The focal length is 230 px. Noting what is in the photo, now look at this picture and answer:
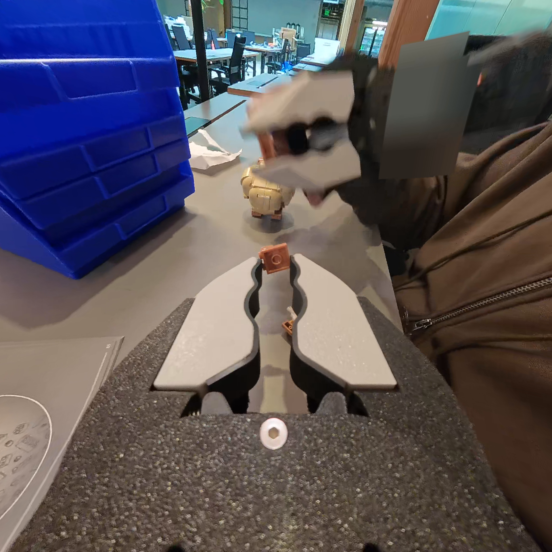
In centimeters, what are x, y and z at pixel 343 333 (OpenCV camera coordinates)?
(2.3, 1.9, 7.8)

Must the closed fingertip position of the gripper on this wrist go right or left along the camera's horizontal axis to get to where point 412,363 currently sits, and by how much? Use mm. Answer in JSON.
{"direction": "right", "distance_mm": 41}

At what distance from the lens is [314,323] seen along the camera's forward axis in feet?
0.270

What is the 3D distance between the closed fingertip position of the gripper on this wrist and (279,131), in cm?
10.5

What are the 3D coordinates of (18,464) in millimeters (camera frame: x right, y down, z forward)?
(-156, 114, 140)

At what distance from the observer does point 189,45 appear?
14.462 feet

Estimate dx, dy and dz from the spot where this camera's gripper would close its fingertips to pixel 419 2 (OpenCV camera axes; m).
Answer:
(0.667, -1.258, 0.929)

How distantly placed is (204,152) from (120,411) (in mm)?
569

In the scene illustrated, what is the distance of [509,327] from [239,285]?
223 mm

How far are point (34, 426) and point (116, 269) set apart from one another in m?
0.158

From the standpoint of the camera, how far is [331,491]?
4.2cm

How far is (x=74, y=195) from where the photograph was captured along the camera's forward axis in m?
0.204

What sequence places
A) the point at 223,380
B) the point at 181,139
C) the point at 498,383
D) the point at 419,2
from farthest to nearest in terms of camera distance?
the point at 419,2 > the point at 181,139 > the point at 498,383 > the point at 223,380

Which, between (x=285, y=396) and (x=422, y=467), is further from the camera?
(x=285, y=396)

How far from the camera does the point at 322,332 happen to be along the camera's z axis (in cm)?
7.9

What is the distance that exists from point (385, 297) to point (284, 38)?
22.704 ft

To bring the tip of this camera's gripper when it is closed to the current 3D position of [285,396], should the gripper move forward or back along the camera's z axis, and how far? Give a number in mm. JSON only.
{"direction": "forward", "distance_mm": 48}

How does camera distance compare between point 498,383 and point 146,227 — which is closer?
point 498,383

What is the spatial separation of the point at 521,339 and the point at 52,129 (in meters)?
0.389

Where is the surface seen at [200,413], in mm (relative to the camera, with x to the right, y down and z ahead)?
(-20, 36, 61)

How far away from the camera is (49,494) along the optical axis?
45 mm

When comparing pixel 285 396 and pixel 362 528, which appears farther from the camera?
pixel 285 396

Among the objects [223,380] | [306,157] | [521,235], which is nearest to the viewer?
[223,380]

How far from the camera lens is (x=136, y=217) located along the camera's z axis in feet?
0.900

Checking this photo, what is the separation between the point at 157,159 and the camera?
0.897 ft

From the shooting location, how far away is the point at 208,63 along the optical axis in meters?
3.576

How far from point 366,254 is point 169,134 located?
0.984 ft
